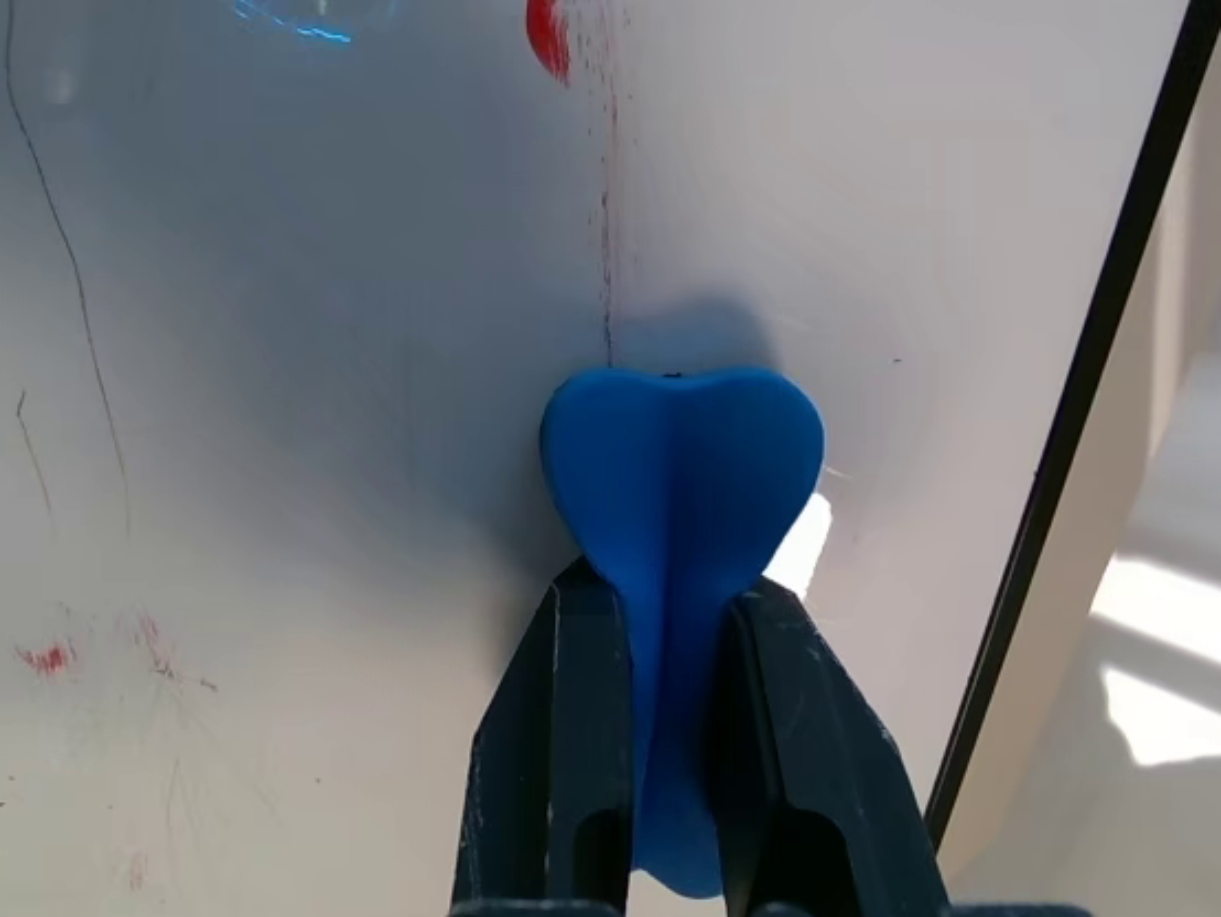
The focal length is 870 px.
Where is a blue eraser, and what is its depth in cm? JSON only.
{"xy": [682, 472], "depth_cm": 10.7}
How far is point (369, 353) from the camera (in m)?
0.117
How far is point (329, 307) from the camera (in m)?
0.112
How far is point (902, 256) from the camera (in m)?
0.130
